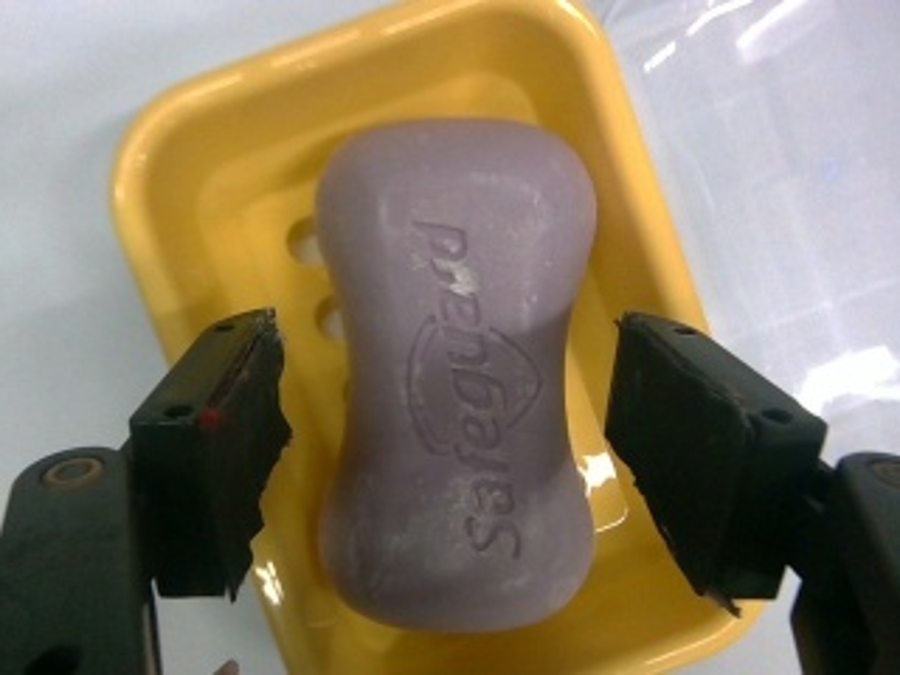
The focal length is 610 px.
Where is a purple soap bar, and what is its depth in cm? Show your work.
Position in the image: (454, 198)
Edge pixels: (457, 122), (457, 631)
Size in the image = 631 - 122 = 509 px
True size ≈ 8.0 cm
Depth = focal length × true size / size in the image = 610 × 8.0 / 509 = 9.6 cm
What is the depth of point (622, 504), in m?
0.144
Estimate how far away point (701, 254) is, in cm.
14.3
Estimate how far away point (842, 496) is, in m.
0.066
